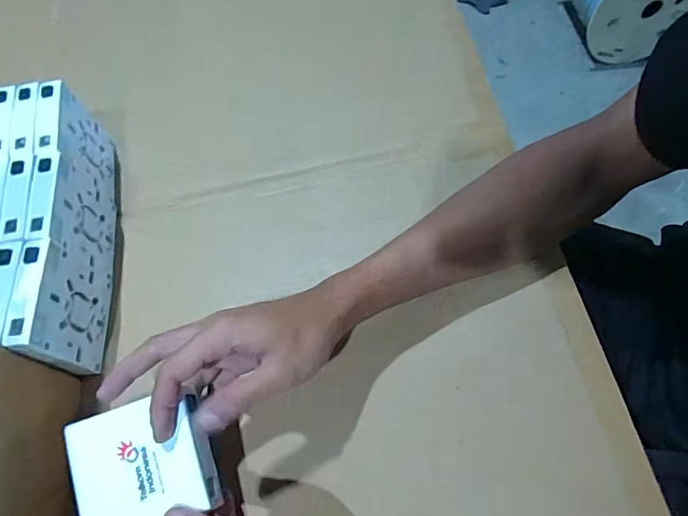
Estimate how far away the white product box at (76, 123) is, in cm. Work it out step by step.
Endpoints: (39, 84), (113, 168)
Physical size ~ 10.8 cm
Apparent size = sqrt((113 - 39)**2 + (168 - 84)**2) = 112 px
Focal length ~ 470 px
Depth = focal length * physical size / apparent size = 470 * 10.8 / 112 = 45.3 cm
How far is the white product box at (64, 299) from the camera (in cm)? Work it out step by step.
Endpoints: (85, 249), (65, 370)
Physical size ~ 10.0 cm
Apparent size = sqrt((85 - 65)**2 + (370 - 249)**2) = 123 px
Depth = focal length * physical size / apparent size = 470 * 10.0 / 123 = 38.2 cm
